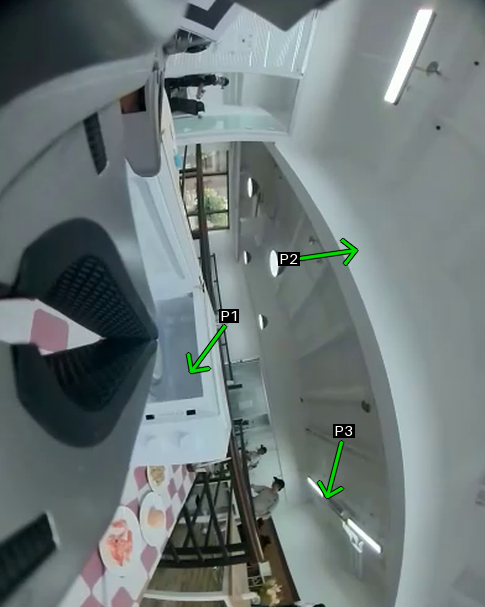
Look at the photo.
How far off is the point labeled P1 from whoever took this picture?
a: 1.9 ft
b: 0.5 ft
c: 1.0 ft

a: 1.9 ft

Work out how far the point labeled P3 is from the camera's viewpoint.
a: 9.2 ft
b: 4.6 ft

a: 9.2 ft

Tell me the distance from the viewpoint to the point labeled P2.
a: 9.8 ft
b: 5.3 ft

b: 5.3 ft

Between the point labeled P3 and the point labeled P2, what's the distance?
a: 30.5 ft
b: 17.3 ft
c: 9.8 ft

b: 17.3 ft

